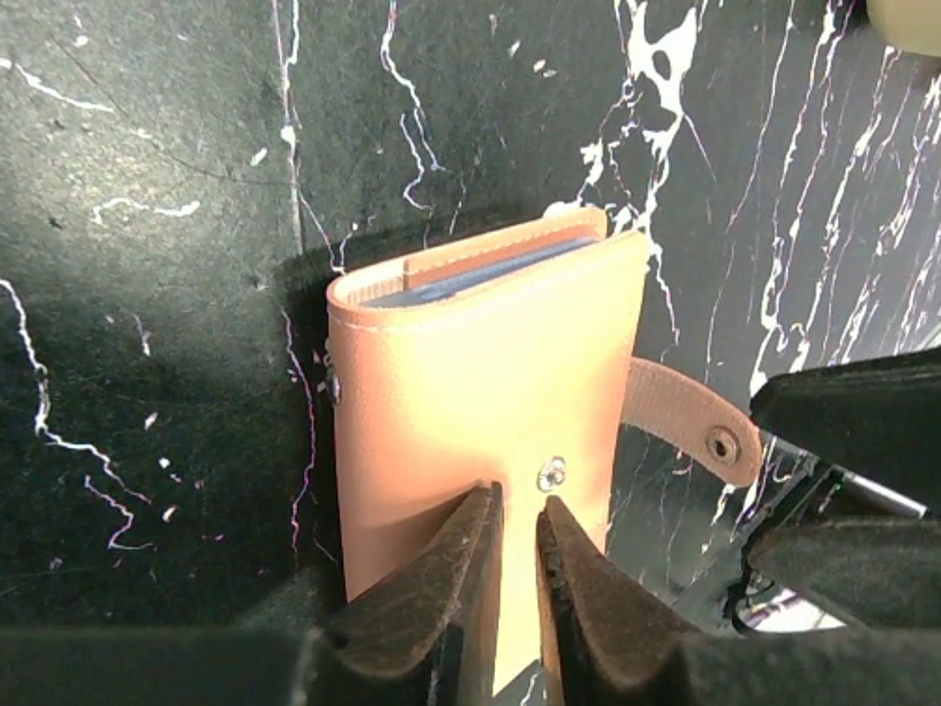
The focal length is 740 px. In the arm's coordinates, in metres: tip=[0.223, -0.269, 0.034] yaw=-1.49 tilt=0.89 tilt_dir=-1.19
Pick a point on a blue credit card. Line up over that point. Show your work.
Blue credit card: pixel (435, 290)
Going straight down, the gripper lands at: (504, 502)
Gap right in the image ≈ -0.006 m
Gap up in the image ≈ 0.048 m
Image right, in the arm's axes = (cos(yaw), sin(yaw)) = (cos(-1.49), sin(-1.49)) = (0.081, -0.997)
Image up, in the arm's axes = (-sin(yaw), cos(yaw)) = (0.997, 0.081)
Move = gap right · image right + gap up · image up = -0.006 · (0.081, -0.997) + 0.048 · (0.997, 0.081) = (0.047, 0.010) m
New position = tip + move = (0.223, -0.269) + (0.047, 0.010) = (0.270, -0.259) m
Distance to move = √(0.047² + 0.010²) = 0.048 m
Already lined up (within 0.02 m)? 0.048 ≥ 0.02, so no
